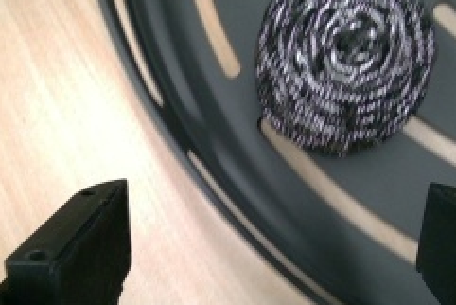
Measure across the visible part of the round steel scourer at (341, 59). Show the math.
Physical size ≈ 5.6 cm
Endpoints: (256, 59), (434, 59)
Size in the image = 434 - 256 = 178 px
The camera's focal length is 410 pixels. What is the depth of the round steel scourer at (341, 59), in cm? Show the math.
Depth = focal length · physical size / size in the image = 410 · 5.6 / 178 = 12.9 cm
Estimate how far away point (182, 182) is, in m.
0.175
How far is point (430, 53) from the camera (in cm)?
12.7
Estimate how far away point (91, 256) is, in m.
0.076
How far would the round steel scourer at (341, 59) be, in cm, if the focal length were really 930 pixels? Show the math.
Depth = focal length · physical size / size in the image = 930 · 5.6 / 178 = 29.3 cm
